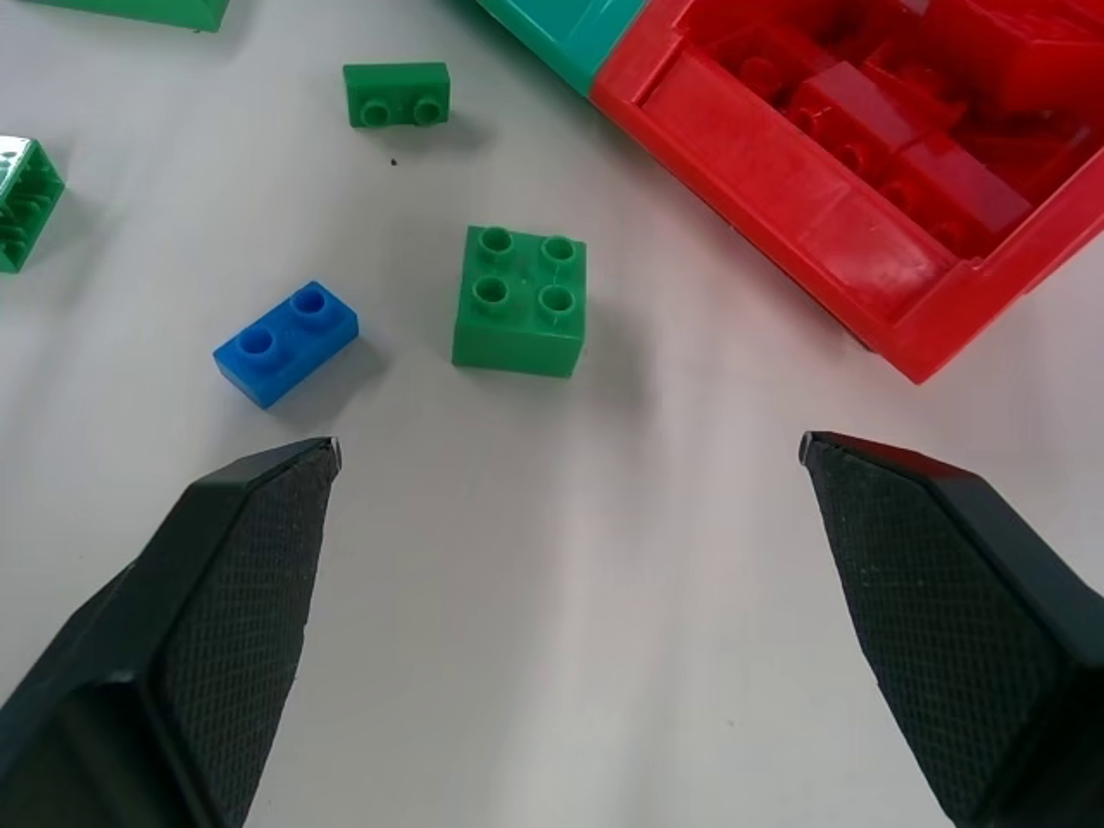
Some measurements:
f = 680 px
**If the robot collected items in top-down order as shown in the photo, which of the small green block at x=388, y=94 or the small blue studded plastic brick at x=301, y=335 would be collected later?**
the small blue studded plastic brick

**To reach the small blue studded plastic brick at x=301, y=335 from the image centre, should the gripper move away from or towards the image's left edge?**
towards

